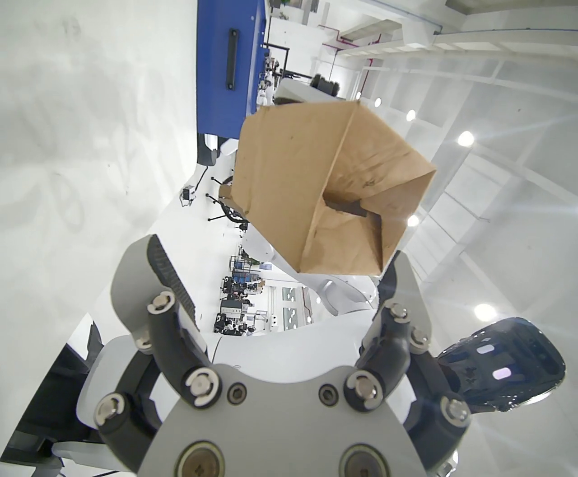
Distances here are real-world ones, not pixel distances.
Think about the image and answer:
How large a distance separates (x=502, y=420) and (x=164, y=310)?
587.9cm

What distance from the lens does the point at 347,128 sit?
0.092m

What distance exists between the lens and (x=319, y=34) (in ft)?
19.376

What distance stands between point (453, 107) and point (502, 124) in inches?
44.01

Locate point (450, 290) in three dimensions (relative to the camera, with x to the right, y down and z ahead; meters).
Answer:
(4.015, 1.092, 4.977)

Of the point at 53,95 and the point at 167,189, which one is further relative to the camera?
the point at 167,189

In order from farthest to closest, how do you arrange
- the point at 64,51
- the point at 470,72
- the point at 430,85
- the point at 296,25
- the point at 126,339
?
1. the point at 296,25
2. the point at 430,85
3. the point at 470,72
4. the point at 126,339
5. the point at 64,51

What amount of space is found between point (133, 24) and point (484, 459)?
21.067 feet

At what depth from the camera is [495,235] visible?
4.247m

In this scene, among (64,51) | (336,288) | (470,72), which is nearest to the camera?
(64,51)

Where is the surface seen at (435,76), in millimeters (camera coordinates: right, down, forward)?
(3625, -3969, 4762)

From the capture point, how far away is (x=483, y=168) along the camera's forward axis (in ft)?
14.380

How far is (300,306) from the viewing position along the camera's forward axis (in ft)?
22.896

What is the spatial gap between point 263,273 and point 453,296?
17.142ft

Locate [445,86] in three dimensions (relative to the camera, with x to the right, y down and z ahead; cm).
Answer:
(386.8, -372.2, 474.3)

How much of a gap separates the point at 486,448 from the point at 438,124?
22.331 ft

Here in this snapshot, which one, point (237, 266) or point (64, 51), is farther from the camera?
point (237, 266)

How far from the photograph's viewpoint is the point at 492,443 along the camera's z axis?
329.4 centimetres

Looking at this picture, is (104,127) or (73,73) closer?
(73,73)

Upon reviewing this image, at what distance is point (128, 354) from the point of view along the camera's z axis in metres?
0.344

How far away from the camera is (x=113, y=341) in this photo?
0.362 metres

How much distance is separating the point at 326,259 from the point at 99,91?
308mm

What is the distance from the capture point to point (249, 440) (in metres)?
0.047
